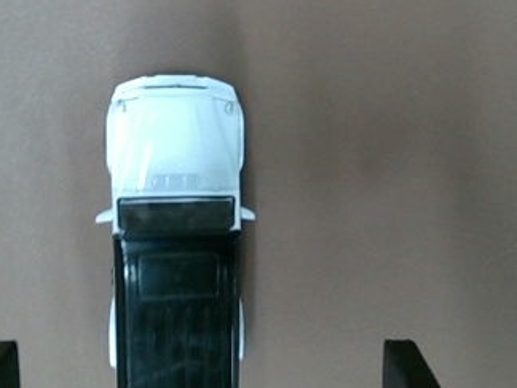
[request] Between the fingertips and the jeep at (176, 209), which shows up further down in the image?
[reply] The fingertips.
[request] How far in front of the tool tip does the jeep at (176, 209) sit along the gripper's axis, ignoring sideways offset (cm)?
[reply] 5.2 centimeters.
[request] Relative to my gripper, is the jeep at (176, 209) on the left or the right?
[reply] Left.
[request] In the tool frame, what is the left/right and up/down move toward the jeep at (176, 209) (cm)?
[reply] Left by 1.2 centimeters; up by 2.7 centimeters.
